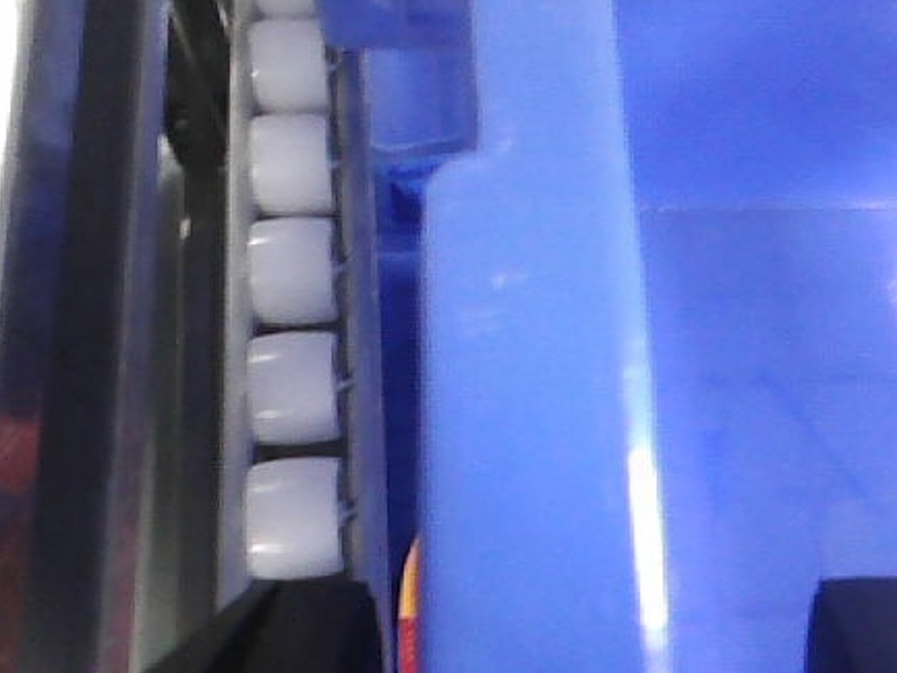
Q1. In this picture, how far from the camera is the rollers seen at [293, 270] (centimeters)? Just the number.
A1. 29.1

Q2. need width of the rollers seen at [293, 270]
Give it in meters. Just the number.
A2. 0.023

